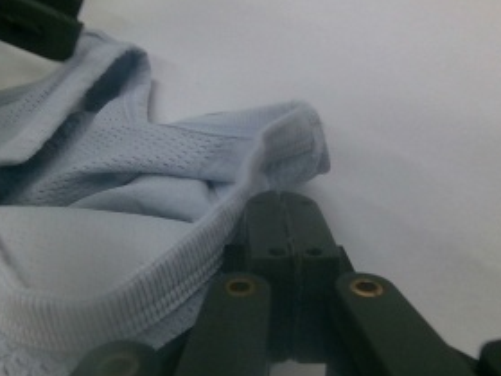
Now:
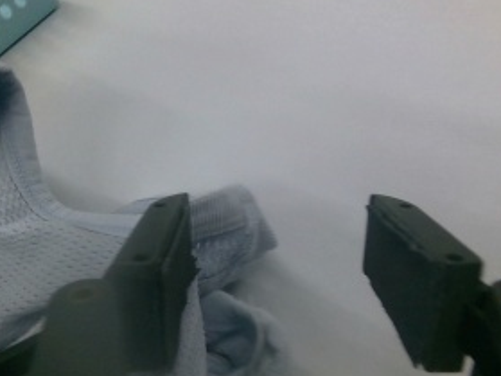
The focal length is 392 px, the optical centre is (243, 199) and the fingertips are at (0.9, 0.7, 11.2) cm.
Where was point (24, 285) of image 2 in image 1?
[104, 158]
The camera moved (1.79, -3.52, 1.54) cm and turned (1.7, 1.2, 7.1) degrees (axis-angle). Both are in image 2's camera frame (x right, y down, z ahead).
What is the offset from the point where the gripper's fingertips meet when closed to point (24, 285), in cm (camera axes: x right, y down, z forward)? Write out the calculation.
In image 1: (104, 158)
Lens distortion: small
Corrected for the turn = (104, 158) rotated by (-1.7, -1.2, -7.1) degrees = (92, 188)
Parallax in y = 188 - 285 = -97 px
Pixels from centre = 188 - 199 = -11 px
Depth = (focal length · move down - pixels from centre · move ahead) / parallax = (392 · (-3.52) - (-11) · 1.54) / (-97) = (-1379.84 - (-16.94)) / (-97) = -1362.9 / (-97) = 14.1 cm
Right of the camera = (x - centre x) · depth / focal length = (24 - 243) · 14.1 / 392 = -7.9 cm
Down from the camera = (y - centre y) · depth / focal length = (285 - 199) · 14.1 / 392 = 3.1 cm
From the fingertips = (right, down, depth) - fingertips = (-7.9, 3.1, 14.1) - (0.9, 0.7, 11.2) = (-8.8, 2.4, 2.9) cm
If I closed now, would that point be between the fingertips? no
